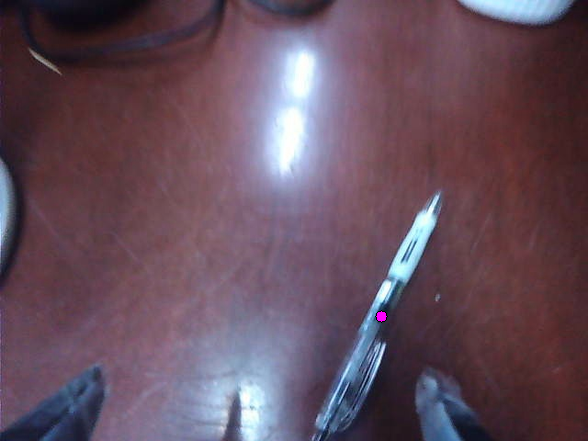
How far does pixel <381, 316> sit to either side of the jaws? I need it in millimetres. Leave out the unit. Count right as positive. +48
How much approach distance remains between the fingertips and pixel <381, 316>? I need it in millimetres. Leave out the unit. 94
